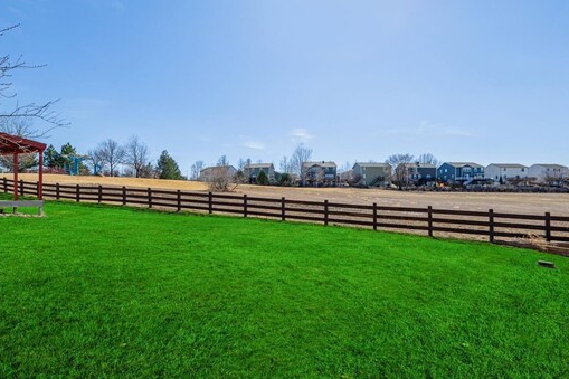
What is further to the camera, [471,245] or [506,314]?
[471,245]

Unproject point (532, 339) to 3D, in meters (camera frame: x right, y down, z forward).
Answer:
(2.93, 1.78, 3.89)

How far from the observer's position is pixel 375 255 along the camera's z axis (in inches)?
305

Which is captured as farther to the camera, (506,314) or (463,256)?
(463,256)

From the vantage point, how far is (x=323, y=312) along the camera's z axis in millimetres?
4432

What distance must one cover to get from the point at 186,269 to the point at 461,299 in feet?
15.3

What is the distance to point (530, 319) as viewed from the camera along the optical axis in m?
4.45

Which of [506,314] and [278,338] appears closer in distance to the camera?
[278,338]

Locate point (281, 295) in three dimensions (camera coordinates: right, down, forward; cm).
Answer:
(-5, 164, 493)

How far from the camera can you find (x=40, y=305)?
409 centimetres

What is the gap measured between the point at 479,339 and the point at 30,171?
243 feet

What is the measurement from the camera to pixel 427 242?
9.78 metres

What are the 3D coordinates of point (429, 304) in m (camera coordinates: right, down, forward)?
(2.15, 1.72, 4.85)

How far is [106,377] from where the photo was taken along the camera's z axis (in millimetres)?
2835

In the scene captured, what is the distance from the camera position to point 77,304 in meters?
4.20

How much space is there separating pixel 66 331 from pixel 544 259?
31.4 feet

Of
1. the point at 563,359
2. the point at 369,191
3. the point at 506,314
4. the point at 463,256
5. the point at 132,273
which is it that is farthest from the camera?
the point at 369,191

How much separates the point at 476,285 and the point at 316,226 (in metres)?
6.88

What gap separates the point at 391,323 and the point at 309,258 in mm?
3221

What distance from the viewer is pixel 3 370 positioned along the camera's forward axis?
281 centimetres

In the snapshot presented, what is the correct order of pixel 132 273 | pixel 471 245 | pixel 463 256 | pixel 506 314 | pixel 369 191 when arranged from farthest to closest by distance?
1. pixel 369 191
2. pixel 471 245
3. pixel 463 256
4. pixel 132 273
5. pixel 506 314

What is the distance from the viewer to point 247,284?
17.6 feet

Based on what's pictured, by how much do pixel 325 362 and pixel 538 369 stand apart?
2120 mm
